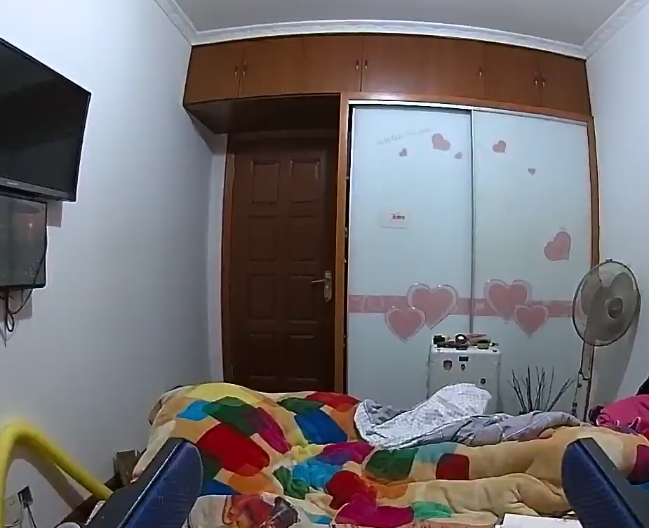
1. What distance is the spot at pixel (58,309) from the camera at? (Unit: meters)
1.402 meters
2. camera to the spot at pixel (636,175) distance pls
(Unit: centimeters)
175.2 centimeters
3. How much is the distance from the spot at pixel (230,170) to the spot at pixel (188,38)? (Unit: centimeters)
104.9 centimeters
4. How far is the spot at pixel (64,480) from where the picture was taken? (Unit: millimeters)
1267 millimeters
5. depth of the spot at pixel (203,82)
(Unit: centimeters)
247.7 centimeters
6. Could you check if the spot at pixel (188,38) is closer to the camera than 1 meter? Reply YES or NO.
NO
